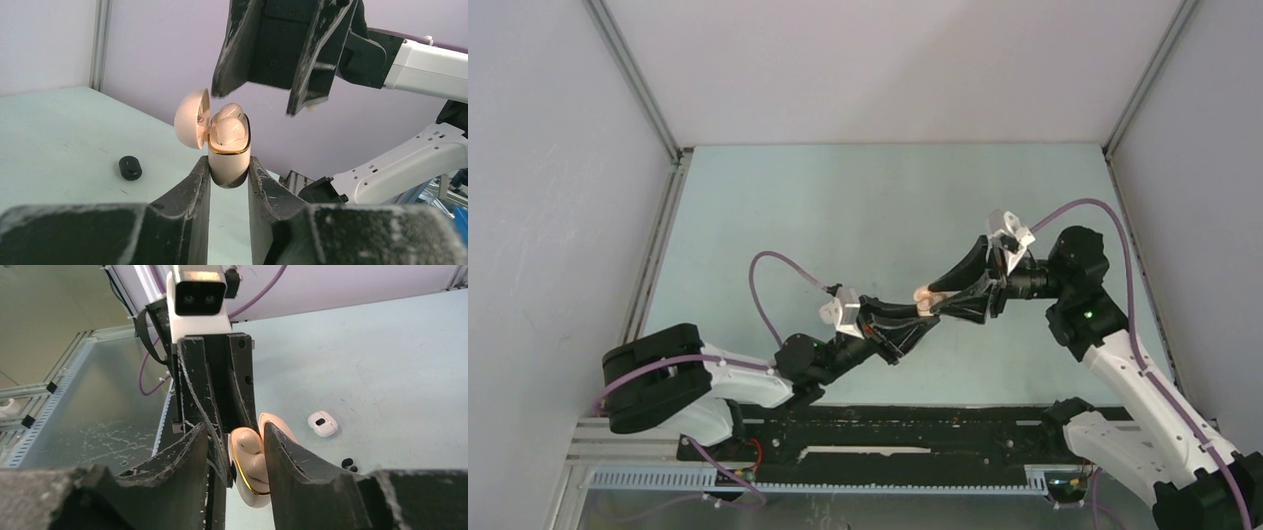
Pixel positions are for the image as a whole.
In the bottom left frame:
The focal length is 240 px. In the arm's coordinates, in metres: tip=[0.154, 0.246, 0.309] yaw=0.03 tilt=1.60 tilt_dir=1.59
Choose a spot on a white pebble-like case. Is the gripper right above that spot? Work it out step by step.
White pebble-like case: pixel (323, 424)
Where the gripper would land: (239, 440)
Offset right in the picture ≈ 0.121 m
Offset up in the picture ≈ 0.173 m
Picture right, in the arm's axes = (cos(yaw), sin(yaw)) = (cos(0.03), sin(0.03)) = (1.000, 0.030)
Picture up, in the arm's axes = (-sin(yaw), cos(yaw)) = (-0.030, 1.000)
Move = offset right × picture right + offset up × picture up = 0.121 × (1.000, 0.030) + 0.173 × (-0.030, 1.000) = (0.116, 0.177) m
New position = tip + move = (0.154, 0.246) + (0.116, 0.177) = (0.270, 0.423) m
Distance to move = √(0.116² + 0.177²) = 0.212 m
Lined up (within 0.02 m)? 0.212 ≥ 0.02, so no
